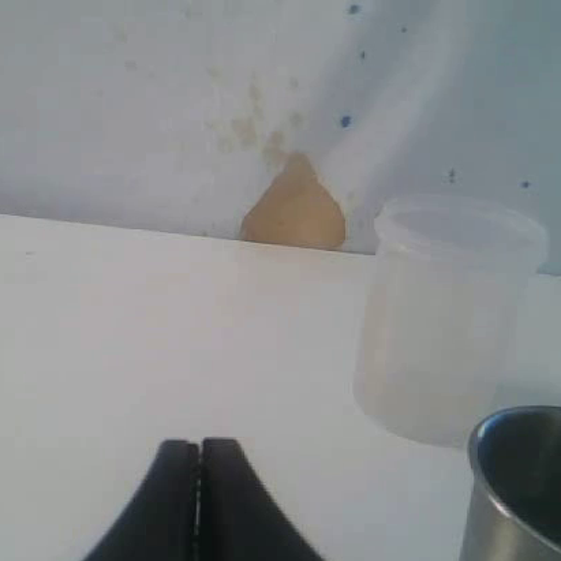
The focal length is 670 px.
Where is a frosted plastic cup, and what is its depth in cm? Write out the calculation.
Pixel: (457, 260)
Edge pixels: (371, 291), (509, 342)
Apparent size = sqrt((509 - 371)^2 + (342 - 291)^2) = 147 px
True size ≈ 9.0 cm
Distance from the camera = focal length * true size / apparent size = 670 * 9.0 / 147 = 41.0 cm
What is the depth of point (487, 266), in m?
0.384
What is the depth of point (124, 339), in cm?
53.9
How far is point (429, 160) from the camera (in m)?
0.667
